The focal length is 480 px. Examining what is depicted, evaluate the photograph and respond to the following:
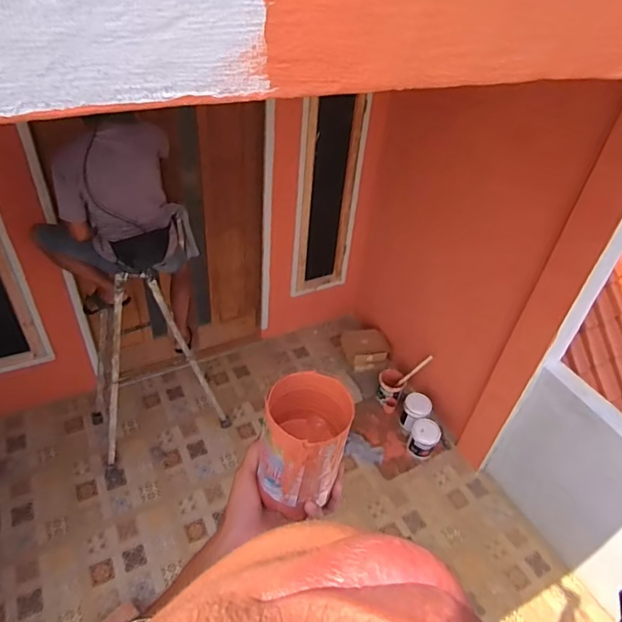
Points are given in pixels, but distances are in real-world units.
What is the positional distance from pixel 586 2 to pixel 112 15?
0.24 meters

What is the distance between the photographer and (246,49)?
0.640 ft

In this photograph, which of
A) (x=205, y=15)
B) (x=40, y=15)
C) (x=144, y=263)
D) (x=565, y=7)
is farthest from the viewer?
(x=144, y=263)

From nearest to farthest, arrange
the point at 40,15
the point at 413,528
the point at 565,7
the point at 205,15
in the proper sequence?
the point at 40,15 → the point at 205,15 → the point at 565,7 → the point at 413,528

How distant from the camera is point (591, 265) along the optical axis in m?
2.08

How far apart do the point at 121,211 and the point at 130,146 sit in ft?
0.87

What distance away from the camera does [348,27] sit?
0.21 meters

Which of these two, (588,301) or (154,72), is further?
(588,301)

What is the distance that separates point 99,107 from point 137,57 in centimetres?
2.3

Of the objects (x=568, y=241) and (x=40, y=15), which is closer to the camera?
(x=40, y=15)

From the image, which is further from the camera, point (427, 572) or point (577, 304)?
point (577, 304)

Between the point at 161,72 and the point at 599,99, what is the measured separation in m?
2.26

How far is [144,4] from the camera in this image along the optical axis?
0.17 meters

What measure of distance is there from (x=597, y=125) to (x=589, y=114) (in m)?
0.06

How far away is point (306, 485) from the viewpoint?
1.539 ft

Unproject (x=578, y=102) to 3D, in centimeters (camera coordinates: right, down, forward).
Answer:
(112.8, -87.8, 203.5)

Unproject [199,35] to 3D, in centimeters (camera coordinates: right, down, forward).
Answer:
(-4.3, -10.6, 18.5)

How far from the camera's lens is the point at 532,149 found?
2319 millimetres

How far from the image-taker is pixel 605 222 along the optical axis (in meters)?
2.00

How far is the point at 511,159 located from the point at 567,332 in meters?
0.90

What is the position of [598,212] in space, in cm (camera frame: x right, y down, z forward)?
(120.6, -41.3, 202.4)

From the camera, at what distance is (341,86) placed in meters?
0.23

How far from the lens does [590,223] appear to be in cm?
206.6
